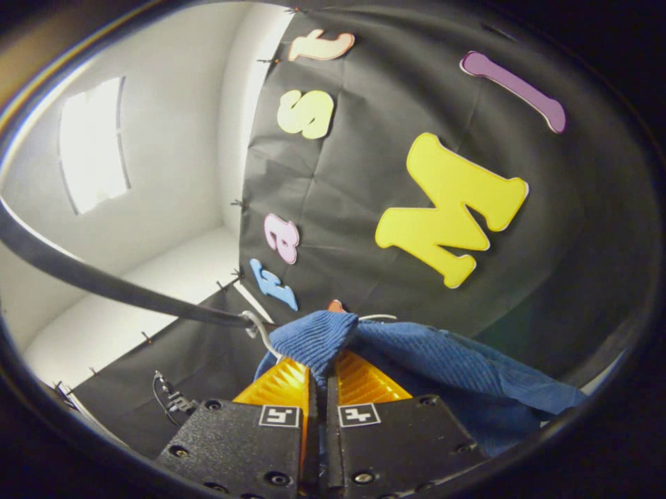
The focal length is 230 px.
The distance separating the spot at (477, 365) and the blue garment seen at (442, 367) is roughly 0.024 m.
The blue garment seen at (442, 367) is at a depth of 0.103 m.
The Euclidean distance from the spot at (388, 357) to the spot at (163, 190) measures 2.017 m.
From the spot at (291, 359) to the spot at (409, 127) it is 0.573 m.
